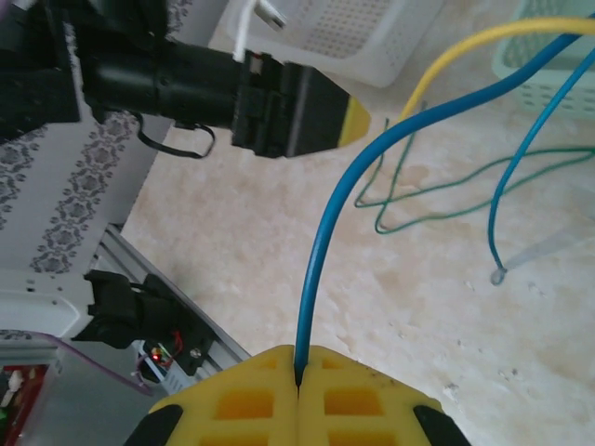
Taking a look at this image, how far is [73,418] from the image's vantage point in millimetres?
647

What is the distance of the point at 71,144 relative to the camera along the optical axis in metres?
0.663

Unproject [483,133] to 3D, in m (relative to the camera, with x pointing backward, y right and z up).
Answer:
(-0.361, 0.185, 0.093)

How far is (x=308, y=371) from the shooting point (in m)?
0.076

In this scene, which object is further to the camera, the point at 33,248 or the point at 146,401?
the point at 33,248

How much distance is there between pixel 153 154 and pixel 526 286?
720mm

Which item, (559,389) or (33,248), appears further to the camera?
(33,248)

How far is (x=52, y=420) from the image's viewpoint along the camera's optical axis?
687mm

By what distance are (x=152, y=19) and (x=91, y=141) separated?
21.76 inches

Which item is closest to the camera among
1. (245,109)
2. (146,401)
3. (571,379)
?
(245,109)

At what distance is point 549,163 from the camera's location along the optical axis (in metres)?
0.321

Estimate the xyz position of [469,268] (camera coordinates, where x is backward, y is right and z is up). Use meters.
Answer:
(-0.339, 0.159, -0.038)

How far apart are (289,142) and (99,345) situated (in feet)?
2.036

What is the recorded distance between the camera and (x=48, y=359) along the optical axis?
72.6 centimetres

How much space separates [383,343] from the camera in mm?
367

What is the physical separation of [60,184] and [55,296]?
1.171ft

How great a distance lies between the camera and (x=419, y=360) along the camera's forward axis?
34.3cm

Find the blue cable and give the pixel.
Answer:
(327,232)
